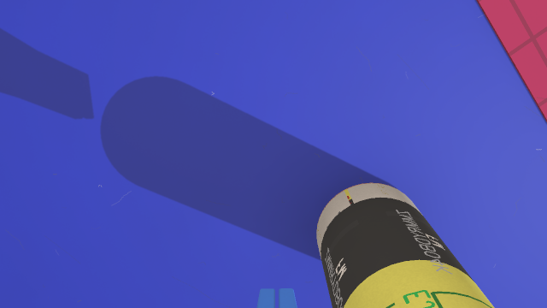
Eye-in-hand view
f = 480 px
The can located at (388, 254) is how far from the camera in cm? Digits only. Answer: 16.9
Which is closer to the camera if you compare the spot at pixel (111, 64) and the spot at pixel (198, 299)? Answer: spot at pixel (111, 64)
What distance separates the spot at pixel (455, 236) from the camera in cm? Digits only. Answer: 24.8
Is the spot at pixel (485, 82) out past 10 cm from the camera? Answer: Yes
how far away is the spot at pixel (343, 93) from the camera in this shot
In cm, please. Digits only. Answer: 22.5
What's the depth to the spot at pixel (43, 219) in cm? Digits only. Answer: 24.1
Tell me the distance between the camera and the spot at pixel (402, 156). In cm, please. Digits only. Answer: 23.5
